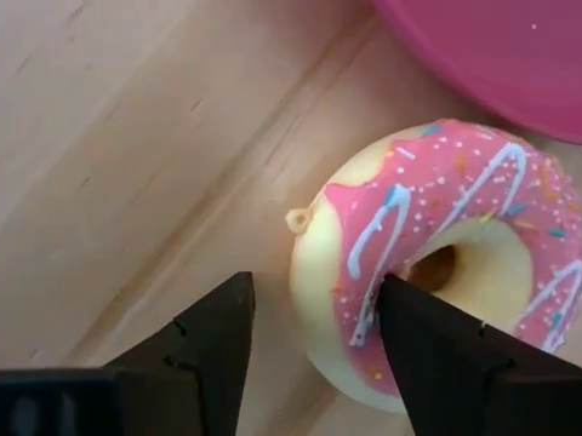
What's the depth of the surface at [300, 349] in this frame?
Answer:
The surface at [300, 349] sits about 11.1 centimetres away.
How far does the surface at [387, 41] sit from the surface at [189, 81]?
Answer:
Around 5.2 centimetres, point to point.
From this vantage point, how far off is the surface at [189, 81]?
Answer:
8.9 centimetres, roughly.
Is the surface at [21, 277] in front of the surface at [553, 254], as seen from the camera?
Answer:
Yep.
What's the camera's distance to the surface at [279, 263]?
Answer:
Somewhere near 10.4 centimetres.
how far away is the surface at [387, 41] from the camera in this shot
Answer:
That's 10.2 centimetres.
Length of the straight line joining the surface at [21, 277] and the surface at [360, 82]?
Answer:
9.3 centimetres
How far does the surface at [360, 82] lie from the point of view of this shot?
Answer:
Approximately 10.1 centimetres.
